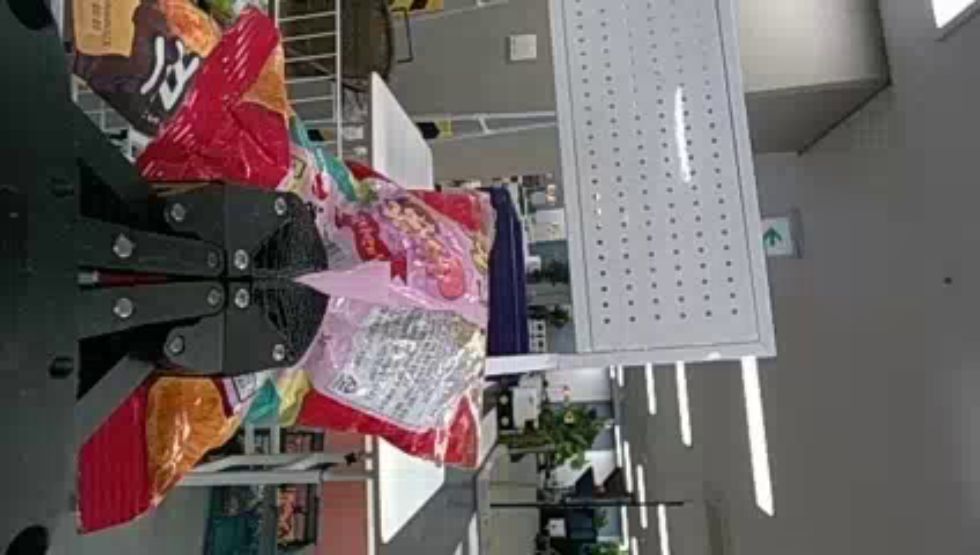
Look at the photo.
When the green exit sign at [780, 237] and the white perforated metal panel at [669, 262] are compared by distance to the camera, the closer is the white perforated metal panel.
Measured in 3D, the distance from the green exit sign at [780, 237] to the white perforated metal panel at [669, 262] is 290.9 centimeters.
